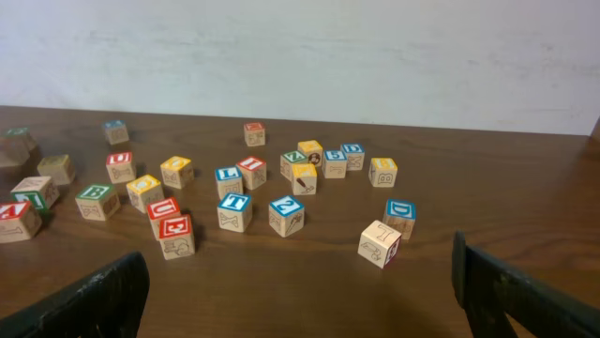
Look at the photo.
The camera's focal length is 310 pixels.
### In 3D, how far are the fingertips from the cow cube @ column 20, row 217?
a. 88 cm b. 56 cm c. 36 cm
c

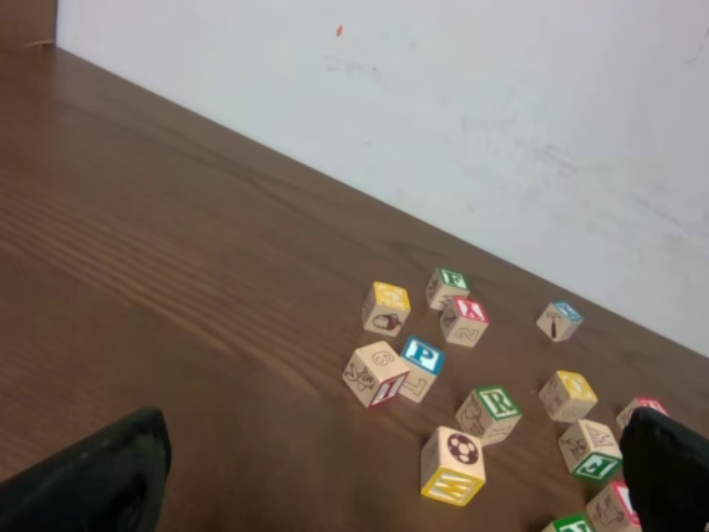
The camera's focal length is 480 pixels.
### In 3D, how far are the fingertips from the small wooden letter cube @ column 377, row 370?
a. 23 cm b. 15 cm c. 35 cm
a

